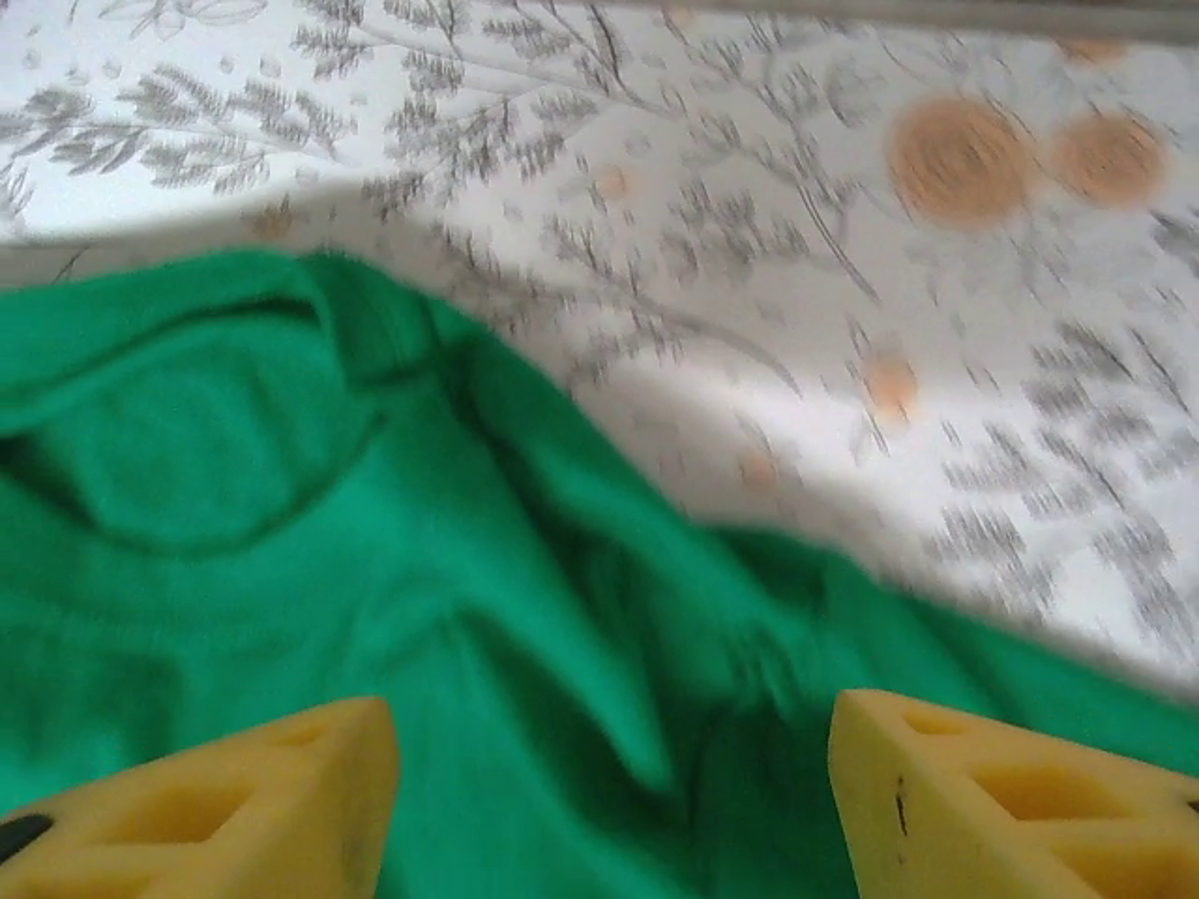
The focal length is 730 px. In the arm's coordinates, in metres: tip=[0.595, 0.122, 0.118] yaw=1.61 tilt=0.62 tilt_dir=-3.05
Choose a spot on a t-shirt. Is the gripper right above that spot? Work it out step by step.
T-shirt: pixel (293, 491)
Where the gripper would land: (622, 663)
Error right in the image ~ -0.086 m
Error up in the image ~ 0.043 m
Image right, in the arm's axes = (cos(yaw), sin(yaw)) = (cos(1.61), sin(1.61)) = (-0.039, 0.999)
Image up, in the arm's axes = (-sin(yaw), cos(yaw)) = (-0.999, -0.039)
Move = error right * image right + error up * image up = -0.086 * (-0.039, 0.999) + 0.043 * (-0.999, -0.039) = (-0.040, -0.088) m
Goal = tip + move = (0.595, 0.122) + (-0.040, -0.088) = (0.555, 0.034) m
Distance to move = sqrt((-0.040)**2 + (-0.088)**2) = 0.097 m
Lined up (within 0.02 m)? 0.097 >= 0.02, so no
